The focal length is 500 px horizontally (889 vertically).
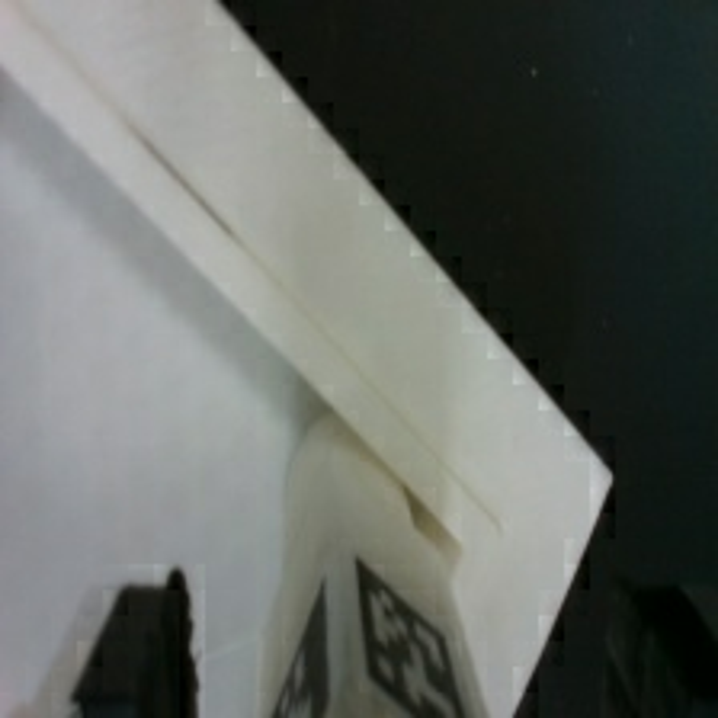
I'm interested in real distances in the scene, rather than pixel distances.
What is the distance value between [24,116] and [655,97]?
0.159 m

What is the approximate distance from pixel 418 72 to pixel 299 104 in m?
0.042

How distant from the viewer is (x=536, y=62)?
13.2 centimetres

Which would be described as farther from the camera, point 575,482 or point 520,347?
point 520,347

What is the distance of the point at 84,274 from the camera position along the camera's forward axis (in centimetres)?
12.4

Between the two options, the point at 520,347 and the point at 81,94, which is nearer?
the point at 81,94

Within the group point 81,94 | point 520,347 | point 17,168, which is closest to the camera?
point 81,94

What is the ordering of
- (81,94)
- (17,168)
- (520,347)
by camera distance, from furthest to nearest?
1. (520,347)
2. (17,168)
3. (81,94)

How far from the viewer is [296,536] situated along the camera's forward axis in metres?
0.115

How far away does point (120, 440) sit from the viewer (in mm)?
132

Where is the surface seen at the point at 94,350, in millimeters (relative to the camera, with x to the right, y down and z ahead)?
(-68, 0, 127)

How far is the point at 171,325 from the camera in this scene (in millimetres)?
129

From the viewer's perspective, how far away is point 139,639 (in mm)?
72

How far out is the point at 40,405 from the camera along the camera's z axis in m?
0.128

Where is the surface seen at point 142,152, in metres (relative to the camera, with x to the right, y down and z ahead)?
(-0.043, -0.022, 0.098)

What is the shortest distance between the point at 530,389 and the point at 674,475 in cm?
7.3

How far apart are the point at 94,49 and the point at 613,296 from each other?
0.436 ft

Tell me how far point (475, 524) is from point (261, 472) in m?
0.058

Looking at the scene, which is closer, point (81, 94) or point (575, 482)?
point (81, 94)

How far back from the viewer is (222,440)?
135 millimetres

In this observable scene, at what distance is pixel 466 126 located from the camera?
13.2cm

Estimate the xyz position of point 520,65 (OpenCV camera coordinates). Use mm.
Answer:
(41, -42, 131)

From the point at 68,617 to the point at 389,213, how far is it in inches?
4.23
